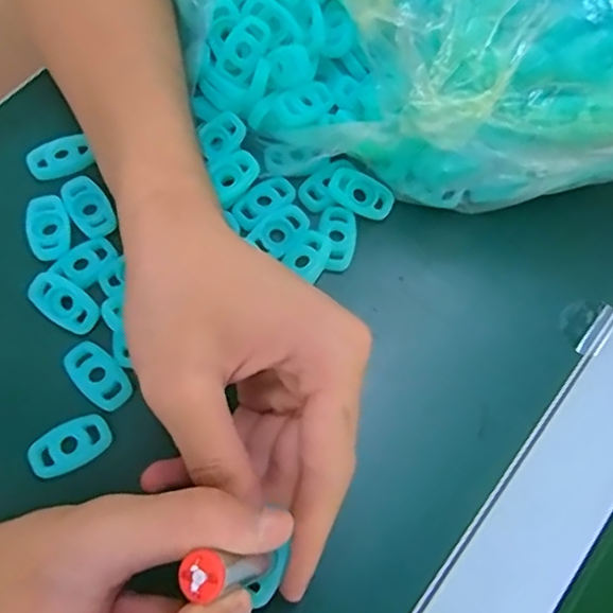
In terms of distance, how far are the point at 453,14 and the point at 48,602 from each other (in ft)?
0.764

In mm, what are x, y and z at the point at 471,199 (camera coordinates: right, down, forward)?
(79, -51, 309)

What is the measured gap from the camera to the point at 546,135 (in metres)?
0.264

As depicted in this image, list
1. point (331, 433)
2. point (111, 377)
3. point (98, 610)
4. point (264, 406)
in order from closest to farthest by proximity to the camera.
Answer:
point (98, 610), point (331, 433), point (264, 406), point (111, 377)

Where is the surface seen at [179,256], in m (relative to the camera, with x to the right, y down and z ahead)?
(-0.043, -0.017, 0.221)

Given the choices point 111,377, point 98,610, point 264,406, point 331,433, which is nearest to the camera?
point 98,610

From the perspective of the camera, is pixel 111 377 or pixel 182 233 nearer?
pixel 182 233

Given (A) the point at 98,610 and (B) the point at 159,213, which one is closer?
(A) the point at 98,610

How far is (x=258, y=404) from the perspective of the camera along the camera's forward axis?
9.68 inches

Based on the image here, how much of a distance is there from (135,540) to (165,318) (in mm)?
68

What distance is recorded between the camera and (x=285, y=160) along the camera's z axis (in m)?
0.314

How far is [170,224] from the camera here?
0.746 ft

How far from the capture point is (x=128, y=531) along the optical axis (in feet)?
0.618

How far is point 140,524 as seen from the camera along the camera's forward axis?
18.9cm

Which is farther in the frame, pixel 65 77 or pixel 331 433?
pixel 65 77

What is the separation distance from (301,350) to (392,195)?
0.129 m

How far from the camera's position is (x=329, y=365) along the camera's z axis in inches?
8.20

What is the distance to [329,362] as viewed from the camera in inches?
8.20

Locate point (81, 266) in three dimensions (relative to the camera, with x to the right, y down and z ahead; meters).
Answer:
(-0.101, -0.018, 0.291)

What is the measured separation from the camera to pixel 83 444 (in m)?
0.262

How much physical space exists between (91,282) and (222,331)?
0.104 metres

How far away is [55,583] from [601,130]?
256 millimetres

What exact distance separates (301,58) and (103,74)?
0.089 metres
